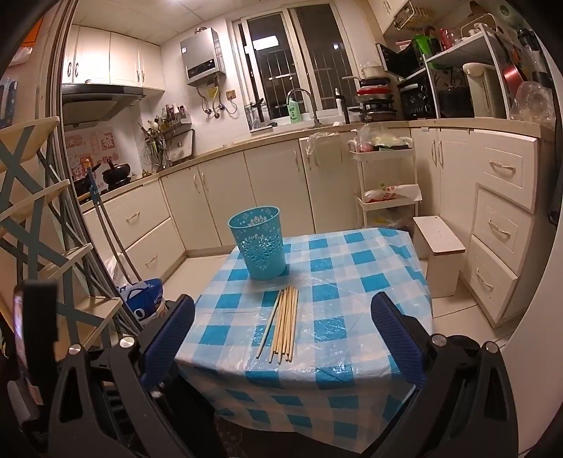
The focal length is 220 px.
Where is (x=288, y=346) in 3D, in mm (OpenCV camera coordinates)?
(9, 190, 343)

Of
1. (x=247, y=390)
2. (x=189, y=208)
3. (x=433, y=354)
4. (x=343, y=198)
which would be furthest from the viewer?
(x=189, y=208)

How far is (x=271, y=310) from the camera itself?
445 millimetres

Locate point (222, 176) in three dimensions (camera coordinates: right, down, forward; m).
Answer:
(-0.430, -0.424, 1.456)

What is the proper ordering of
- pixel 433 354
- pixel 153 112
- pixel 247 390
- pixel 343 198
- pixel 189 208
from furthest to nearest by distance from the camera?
1. pixel 153 112
2. pixel 189 208
3. pixel 343 198
4. pixel 247 390
5. pixel 433 354

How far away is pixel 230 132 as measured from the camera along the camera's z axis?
5.955 ft

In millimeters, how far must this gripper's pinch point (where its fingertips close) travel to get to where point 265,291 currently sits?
398

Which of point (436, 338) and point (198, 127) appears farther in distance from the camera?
point (198, 127)

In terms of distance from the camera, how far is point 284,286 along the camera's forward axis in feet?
1.69

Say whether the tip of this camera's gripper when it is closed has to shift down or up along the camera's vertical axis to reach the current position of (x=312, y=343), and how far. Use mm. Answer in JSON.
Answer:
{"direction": "down", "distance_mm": 148}

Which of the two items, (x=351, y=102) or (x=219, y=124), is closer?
(x=351, y=102)

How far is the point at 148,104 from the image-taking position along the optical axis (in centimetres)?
168.8

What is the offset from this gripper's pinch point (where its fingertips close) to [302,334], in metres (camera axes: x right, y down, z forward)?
(0.035, 0.142, 0.236)

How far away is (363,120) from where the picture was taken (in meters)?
1.24

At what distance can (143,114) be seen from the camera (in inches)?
65.42

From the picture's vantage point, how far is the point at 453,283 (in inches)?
30.27

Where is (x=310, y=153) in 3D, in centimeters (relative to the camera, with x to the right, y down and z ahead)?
(16.9, -50.1, 123.5)

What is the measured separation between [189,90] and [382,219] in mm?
2076

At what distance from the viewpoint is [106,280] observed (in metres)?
0.53

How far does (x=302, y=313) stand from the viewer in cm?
41.8

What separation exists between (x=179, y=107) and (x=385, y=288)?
222.4 cm

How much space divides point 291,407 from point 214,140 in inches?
81.94

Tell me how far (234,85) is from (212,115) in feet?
1.20

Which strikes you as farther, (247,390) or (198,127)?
(198,127)

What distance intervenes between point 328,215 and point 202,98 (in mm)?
1614

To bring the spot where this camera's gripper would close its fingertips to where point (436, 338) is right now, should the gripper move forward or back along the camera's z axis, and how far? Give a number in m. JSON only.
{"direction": "back", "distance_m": 0.060}

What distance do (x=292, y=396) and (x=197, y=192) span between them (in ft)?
4.97
